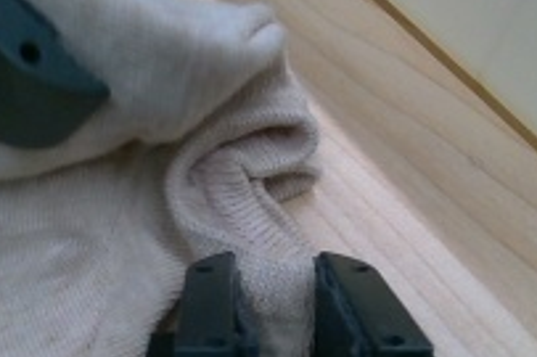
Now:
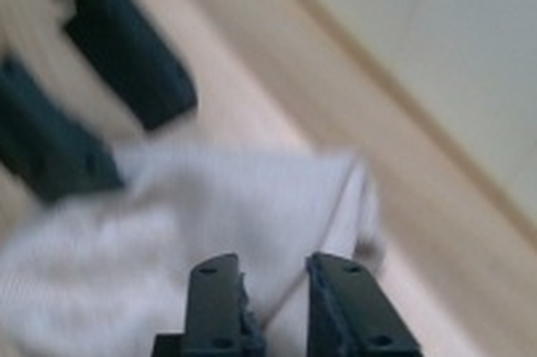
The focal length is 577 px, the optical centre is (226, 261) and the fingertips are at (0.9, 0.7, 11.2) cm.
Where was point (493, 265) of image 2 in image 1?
[470, 163]
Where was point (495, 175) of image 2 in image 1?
[469, 65]
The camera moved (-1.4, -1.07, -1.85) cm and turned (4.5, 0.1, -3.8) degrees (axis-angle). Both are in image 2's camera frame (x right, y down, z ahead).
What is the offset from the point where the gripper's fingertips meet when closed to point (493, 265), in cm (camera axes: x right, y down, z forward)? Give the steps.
Match in image 1: (470, 163)
Lens distortion: small
Without the rotation = (470, 163) rotated by (-4.5, -0.1, 3.8) degrees = (471, 225)
Parallax in y = 225 - 265 = -40 px
Pixels from centre = 225 - 261 = -36 px
Depth = (focal length * move down - pixels from centre * move ahead) / parallax = (577 * (-1.07) - (-36) * (-1.85)) / (-40) = (-617.39 - 66.6) / (-40) = -683.99 / (-40) = 17.1 cm
Right of the camera = (x - centre x) * depth / focal length = (493 - 226) * 17.1 / 577 = 7.9 cm
Down from the camera = (y - centre y) * depth / focal length = (265 - 261) * 17.1 / 577 = 0.1 cm
Offset = (right, down, depth) - fingertips = (7.9, 0.1, 17.1) - (0.9, 0.7, 11.2) = (7.0, -0.6, 5.9) cm
Between the fingers? no
